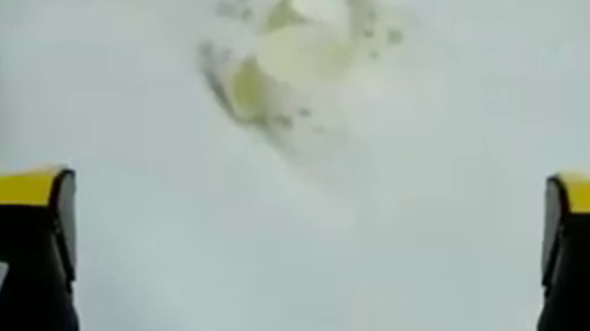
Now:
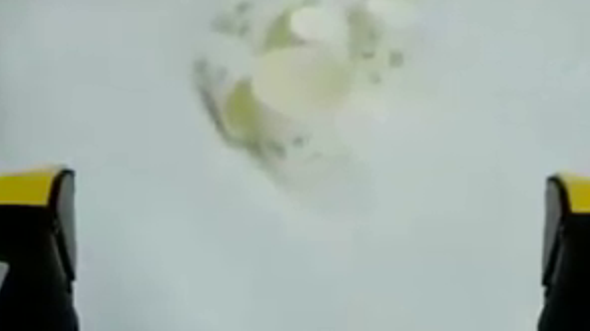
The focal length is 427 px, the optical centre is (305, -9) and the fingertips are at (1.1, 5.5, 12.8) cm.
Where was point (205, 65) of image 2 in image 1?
[210, 48]
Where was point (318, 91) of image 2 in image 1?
[322, 65]
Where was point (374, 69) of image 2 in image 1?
[374, 46]
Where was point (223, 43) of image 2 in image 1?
[227, 26]
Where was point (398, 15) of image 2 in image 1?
out of view
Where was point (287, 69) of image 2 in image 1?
[292, 45]
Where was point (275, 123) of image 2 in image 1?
[282, 96]
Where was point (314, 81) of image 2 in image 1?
[317, 56]
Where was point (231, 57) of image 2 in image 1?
[235, 39]
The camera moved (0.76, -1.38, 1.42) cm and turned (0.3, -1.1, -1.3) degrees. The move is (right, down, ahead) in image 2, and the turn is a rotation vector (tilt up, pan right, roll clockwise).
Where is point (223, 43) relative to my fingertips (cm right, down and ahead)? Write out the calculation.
In image 1: (227, 26)
Lens distortion: small
Without the rotation = (227, 26) rotated by (-0.3, 1.1, 1.3) degrees = (235, 26)
Disparity in y = 26 - 43 = -17 px
Pixels from centre = 26 - (-9) = 35 px
Depth = (focal length * move down - pixels from centre * move ahead) / disparity = (427 * (-1.38) - 35 * 1.42) / (-17) = (-589.26 - 49.7) / (-17) = -638.96 / (-17) = 37.6 cm
Right of the camera = (x - centre x) * depth / focal length = (223 - 305) * 37.6 / 427 = -7.2 cm
Down from the camera = (y - centre y) * depth / focal length = (43 - (-9)) * 37.6 / 427 = 4.6 cm
From the fingertips = (right, down, depth) - fingertips = (-7.2, 4.6, 37.6) - (1.1, 5.5, 12.8) = (-8.3, -0.9, 24.8) cm
Between the fingers? no
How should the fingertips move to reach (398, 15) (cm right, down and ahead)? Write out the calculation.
In image 1: out of view, so can't triangulate
Estimated depth ~ 38.5 cm
Right of the camera = (x - centre x) * depth / focal length = (398 - 305) * 38.5 / 427 = 8.4 cm
Down from the camera = (y - centre y) * depth / focal length = (15 - (-9)) * 38.5 / 427 = 2.2 cm
From the fingertips = (right, down, depth) - fingertips = (8.4, 2.2, 38.5) - (1.1, 5.5, 12.8) = (7.3, -3.3, 25.7) cm
Between the fingers? no
